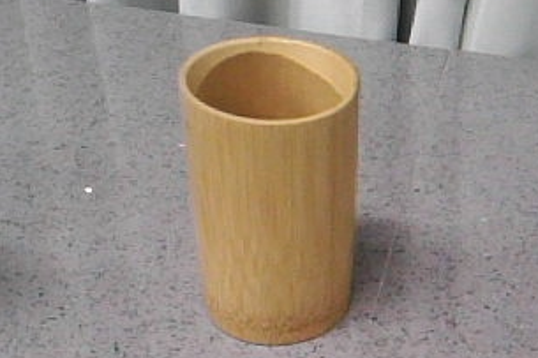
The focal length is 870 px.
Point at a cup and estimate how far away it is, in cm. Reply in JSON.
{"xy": [270, 104], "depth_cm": 43.2}
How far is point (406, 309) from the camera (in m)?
0.460
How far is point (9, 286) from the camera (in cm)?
46.0
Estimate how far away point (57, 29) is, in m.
0.700
